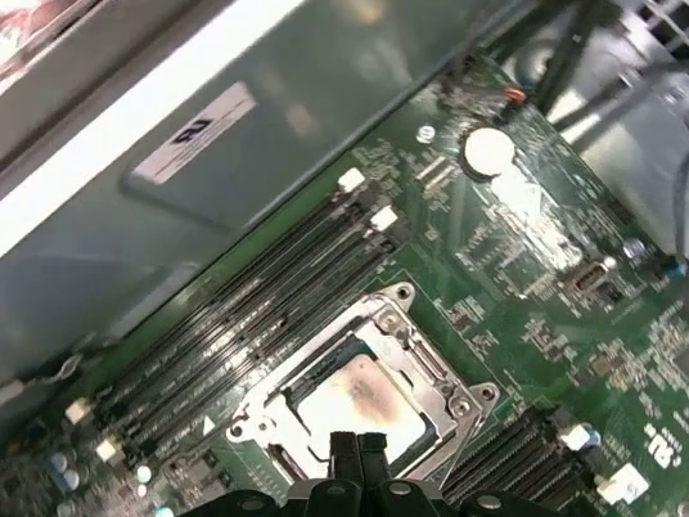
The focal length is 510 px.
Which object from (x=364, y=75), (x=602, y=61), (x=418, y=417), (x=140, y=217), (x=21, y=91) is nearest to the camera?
(x=21, y=91)

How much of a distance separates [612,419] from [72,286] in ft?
0.70

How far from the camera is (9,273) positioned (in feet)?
0.35

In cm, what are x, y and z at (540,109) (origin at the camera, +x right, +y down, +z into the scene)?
(8.9, -6.7, 23.4)

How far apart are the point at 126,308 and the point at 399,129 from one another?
138 millimetres

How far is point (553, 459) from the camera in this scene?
0.697ft

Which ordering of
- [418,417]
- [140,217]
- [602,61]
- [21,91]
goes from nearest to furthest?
[21,91]
[140,217]
[418,417]
[602,61]

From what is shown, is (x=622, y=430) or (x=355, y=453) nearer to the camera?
(x=355, y=453)

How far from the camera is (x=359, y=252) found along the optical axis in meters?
0.22

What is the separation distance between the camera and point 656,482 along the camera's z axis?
217 millimetres

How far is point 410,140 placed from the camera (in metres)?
0.22

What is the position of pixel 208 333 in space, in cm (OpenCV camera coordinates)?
(-5.9, 3.3, 22.0)

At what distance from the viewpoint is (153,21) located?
0.07m

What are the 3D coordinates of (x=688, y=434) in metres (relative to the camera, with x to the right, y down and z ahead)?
(0.145, 0.074, 0.217)

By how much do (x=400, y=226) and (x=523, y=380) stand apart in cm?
8.4

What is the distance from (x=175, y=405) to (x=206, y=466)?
2.9cm

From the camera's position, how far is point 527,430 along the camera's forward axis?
0.701 ft

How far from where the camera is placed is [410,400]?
0.697 feet

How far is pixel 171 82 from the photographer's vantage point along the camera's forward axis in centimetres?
7.5

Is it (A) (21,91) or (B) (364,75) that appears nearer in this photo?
(A) (21,91)

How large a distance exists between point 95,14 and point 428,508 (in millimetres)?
106

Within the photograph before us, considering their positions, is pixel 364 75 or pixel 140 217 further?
pixel 364 75

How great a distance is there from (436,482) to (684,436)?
10.6cm
